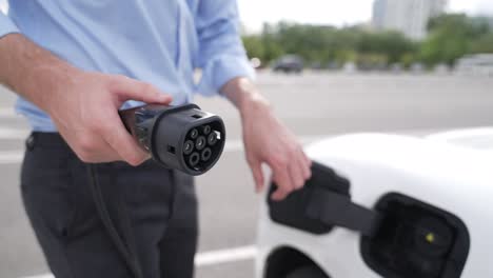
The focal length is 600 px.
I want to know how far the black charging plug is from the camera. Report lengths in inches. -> ~24.4 inches
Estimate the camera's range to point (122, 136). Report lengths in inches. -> ~25.8 inches
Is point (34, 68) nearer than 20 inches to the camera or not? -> nope
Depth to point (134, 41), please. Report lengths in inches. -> ~34.6 inches
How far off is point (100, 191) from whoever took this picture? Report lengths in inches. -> ~32.3 inches
